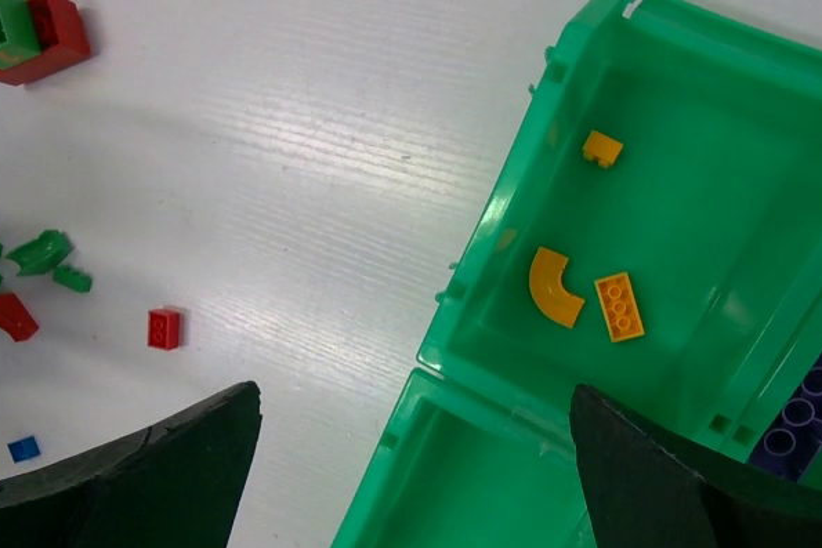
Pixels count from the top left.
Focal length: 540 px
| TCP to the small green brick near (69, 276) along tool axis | 174mm |
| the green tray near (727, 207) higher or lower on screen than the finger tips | higher |
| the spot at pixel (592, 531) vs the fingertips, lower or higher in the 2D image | lower |
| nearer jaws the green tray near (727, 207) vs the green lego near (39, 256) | the green tray |
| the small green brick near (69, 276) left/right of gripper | left |
